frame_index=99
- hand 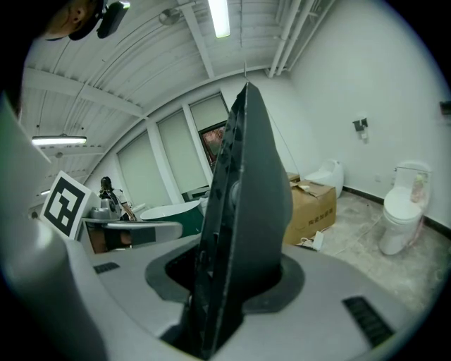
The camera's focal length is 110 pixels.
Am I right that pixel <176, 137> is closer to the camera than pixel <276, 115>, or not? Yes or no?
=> No.
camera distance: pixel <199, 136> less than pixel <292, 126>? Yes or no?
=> No.
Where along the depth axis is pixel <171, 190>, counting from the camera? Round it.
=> 2.2m.
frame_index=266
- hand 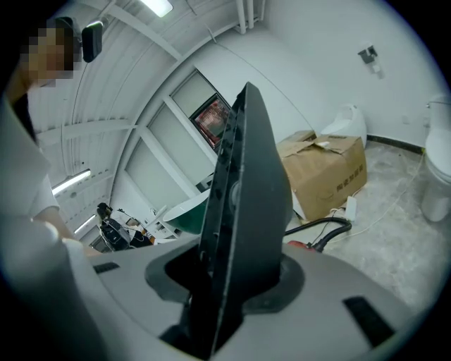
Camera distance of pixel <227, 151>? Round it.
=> 0.1m.
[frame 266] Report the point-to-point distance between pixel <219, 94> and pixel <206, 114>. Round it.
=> 0.5m.
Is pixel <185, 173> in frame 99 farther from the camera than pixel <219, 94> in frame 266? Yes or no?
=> Yes.
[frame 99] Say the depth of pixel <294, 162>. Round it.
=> 1.8m.
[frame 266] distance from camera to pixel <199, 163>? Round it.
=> 2.1m.
